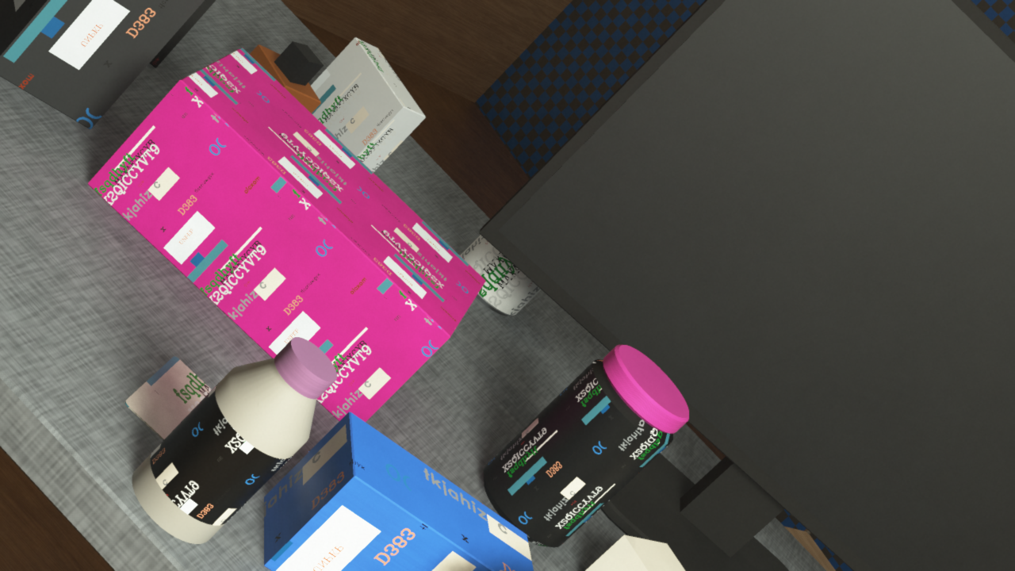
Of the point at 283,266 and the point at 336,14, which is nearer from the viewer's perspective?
the point at 283,266

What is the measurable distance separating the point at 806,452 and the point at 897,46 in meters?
0.317

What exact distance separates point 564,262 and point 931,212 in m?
0.269

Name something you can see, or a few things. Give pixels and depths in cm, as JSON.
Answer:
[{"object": "box", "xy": [289, 231], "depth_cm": 122.6}, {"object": "block", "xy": [298, 63], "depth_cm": 154.6}]

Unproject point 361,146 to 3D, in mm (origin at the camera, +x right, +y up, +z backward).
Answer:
(-114, 109, -1574)

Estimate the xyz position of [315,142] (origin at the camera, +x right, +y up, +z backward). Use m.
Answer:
(-0.125, 0.093, -1.305)

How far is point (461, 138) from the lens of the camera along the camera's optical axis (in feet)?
16.177

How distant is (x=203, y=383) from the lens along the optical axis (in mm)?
1157

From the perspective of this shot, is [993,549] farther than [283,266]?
Yes

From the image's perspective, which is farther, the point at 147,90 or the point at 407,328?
the point at 147,90

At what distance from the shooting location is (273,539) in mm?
1067

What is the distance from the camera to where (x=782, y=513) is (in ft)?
14.848

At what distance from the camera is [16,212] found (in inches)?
45.06

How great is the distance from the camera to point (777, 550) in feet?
5.575

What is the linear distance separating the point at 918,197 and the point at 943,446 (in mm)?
197

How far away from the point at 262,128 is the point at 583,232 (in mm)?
313

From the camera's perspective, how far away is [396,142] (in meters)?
1.587

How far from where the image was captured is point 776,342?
1.496 m
